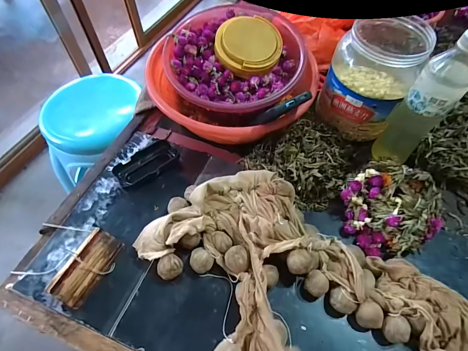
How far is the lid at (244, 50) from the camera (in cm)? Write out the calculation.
Opposite edges: (214, 46), (283, 46)
True span ≈ 12.3 cm
Span in pixels = 283 − 214 = 69 px
Focal length ≈ 290 px
Depth = focal length × true span ÷ span in pixels = 290 × 12.3 ÷ 69 = 51.7 cm
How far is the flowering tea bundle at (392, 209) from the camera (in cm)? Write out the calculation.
Opposite edges: (340, 198), (442, 198)
True span ≈ 15.2 cm
Span in pixels = 442 − 340 = 102 px
Depth = focal length × true span ÷ span in pixels = 290 × 15.2 ÷ 102 = 43.2 cm
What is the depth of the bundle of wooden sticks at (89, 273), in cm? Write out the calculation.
Opposite edges: (114, 236), (59, 301)
True span ≈ 11.3 cm
Span in pixels = √((114 − 59)² + (301 − 236)²) = 85 px
Depth = focal length × true span ÷ span in pixels = 290 × 11.3 ÷ 85 = 38.6 cm
